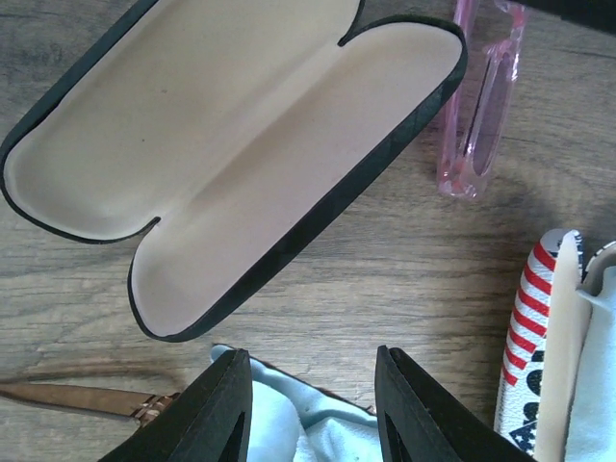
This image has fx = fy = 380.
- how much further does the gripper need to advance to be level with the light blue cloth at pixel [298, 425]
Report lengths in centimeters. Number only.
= 4.3
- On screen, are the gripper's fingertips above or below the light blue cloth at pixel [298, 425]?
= above
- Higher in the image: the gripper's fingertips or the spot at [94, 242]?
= the spot at [94, 242]
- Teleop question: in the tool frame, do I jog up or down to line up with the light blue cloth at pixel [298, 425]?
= down
